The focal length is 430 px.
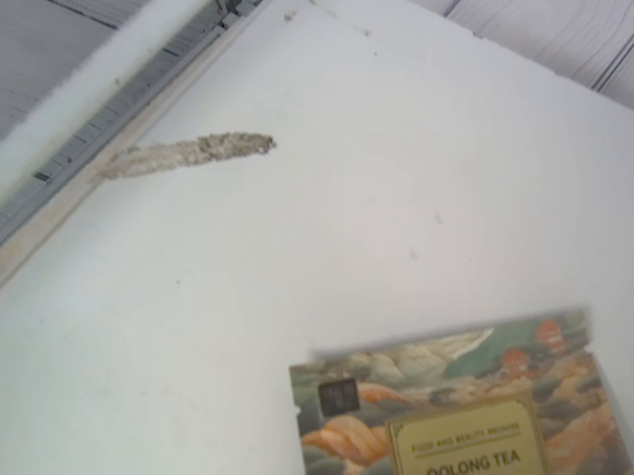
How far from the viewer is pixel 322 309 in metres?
0.120

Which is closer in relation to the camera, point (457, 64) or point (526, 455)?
point (526, 455)

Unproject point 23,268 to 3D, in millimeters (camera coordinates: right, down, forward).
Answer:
(-78, 10, 136)

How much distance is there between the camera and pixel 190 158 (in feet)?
0.483

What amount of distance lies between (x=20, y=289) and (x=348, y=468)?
0.329 feet

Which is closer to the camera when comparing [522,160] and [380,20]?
[522,160]

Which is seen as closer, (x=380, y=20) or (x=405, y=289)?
(x=405, y=289)

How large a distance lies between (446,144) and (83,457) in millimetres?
130

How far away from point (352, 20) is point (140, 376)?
13.1 cm

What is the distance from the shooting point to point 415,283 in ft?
0.393

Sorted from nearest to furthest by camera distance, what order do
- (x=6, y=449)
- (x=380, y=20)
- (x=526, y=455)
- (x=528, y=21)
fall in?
(x=526, y=455) → (x=6, y=449) → (x=380, y=20) → (x=528, y=21)

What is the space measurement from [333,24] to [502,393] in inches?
5.22

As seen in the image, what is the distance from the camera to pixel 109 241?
137mm

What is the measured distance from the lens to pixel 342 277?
12.4 cm

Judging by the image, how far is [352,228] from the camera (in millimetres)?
131

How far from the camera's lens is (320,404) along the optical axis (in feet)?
0.339

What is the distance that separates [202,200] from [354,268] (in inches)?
1.96

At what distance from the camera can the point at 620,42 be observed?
373 millimetres

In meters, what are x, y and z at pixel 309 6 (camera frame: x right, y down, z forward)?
(0.000, -0.076, 0.172)

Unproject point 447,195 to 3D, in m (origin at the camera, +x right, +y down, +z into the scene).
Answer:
(0.041, -0.012, 0.132)

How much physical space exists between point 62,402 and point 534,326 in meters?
0.125

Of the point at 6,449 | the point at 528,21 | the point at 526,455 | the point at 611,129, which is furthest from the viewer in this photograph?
the point at 528,21

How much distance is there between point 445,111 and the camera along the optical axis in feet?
0.478
